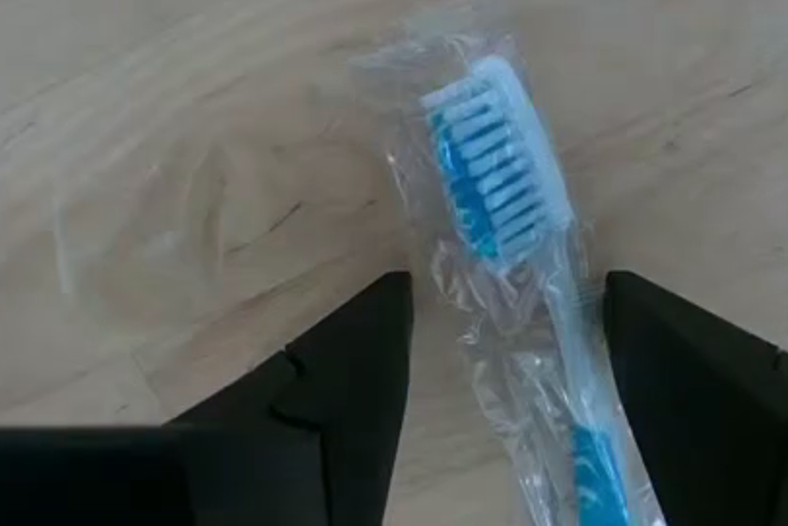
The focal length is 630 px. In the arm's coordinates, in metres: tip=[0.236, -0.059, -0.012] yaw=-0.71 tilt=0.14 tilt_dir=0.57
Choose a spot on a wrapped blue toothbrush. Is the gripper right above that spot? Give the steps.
Wrapped blue toothbrush: at (497, 187)
Spot straight below the gripper: (503, 292)
Gap right in the image: about -0.003 m
Gap up in the image: about 0.021 m
Image right, in the arm's axes = (cos(yaw), sin(yaw)) = (cos(-0.71), sin(-0.71)) = (0.758, -0.652)
Image up, in the arm's axes = (-sin(yaw), cos(yaw)) = (0.652, 0.758)
Move = gap right * image right + gap up * image up = -0.003 * (0.758, -0.652) + 0.021 * (0.652, 0.758) = (0.011, 0.018) m
Target = tip + move = (0.236, -0.059) + (0.011, 0.018) = (0.247, -0.041) m
Distance to move = sqrt(0.011^2 + 0.018^2) = 0.021 m
Lined up (within 0.02 m)? 0.021 >= 0.02, so no
